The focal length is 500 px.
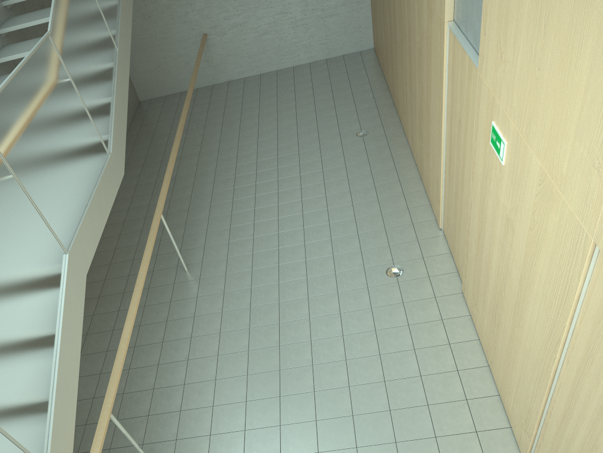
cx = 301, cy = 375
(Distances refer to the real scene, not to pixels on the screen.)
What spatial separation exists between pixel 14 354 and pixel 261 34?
346 inches

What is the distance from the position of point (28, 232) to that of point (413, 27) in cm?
471

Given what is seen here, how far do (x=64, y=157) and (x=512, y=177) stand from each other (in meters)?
3.32

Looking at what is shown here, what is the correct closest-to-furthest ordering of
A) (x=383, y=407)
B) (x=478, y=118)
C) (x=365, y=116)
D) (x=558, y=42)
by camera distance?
(x=558, y=42), (x=478, y=118), (x=383, y=407), (x=365, y=116)

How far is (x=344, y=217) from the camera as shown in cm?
622

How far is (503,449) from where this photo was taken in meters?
3.88

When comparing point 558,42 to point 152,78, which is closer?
point 558,42

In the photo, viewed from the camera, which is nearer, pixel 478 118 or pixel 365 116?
pixel 478 118

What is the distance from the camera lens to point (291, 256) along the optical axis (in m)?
5.93

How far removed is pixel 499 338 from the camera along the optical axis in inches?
156

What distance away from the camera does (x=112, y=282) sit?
6.29 metres

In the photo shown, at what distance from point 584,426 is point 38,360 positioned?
10.8 feet

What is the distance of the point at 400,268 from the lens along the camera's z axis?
543 cm

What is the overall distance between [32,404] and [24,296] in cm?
70

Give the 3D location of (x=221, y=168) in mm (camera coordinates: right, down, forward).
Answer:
(-1214, -3152, 7612)

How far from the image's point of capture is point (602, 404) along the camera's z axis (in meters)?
2.44

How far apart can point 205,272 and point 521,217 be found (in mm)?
3909

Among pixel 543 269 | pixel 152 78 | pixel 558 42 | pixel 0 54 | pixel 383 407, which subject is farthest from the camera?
pixel 152 78

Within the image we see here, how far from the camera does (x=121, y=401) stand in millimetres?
4975

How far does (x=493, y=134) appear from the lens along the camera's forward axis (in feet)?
10.9

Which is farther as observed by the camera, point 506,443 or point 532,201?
point 506,443

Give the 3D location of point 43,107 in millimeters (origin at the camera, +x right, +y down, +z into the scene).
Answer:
(-1934, -2015, 3755)

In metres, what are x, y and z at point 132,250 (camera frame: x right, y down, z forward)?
(-2.25, -1.67, 6.66)
